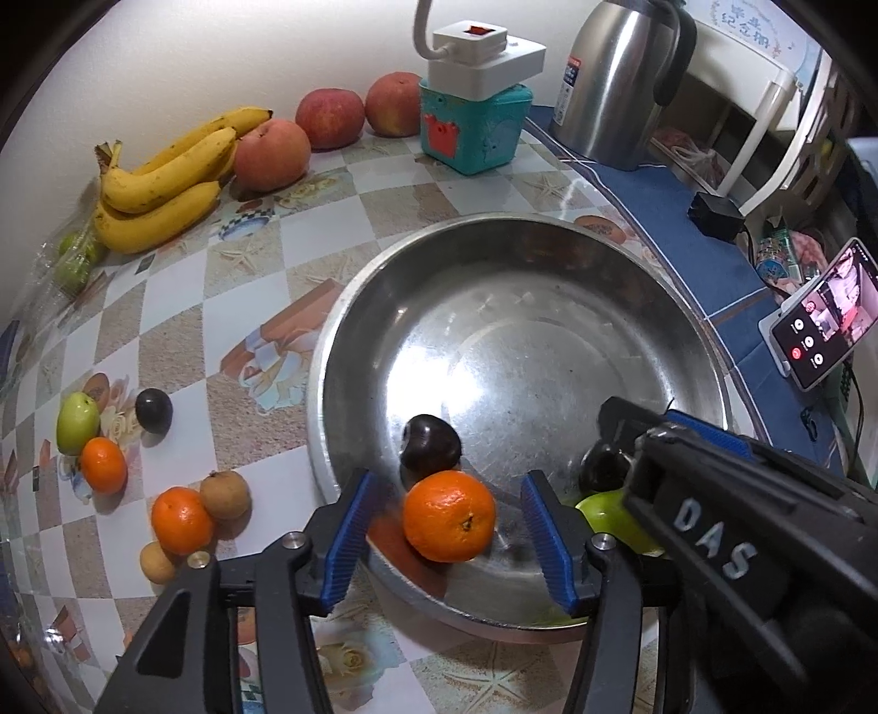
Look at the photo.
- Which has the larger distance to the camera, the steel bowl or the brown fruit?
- The steel bowl
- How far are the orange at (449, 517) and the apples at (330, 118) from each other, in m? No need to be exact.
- 0.35 m
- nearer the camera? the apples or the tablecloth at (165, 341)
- The tablecloth
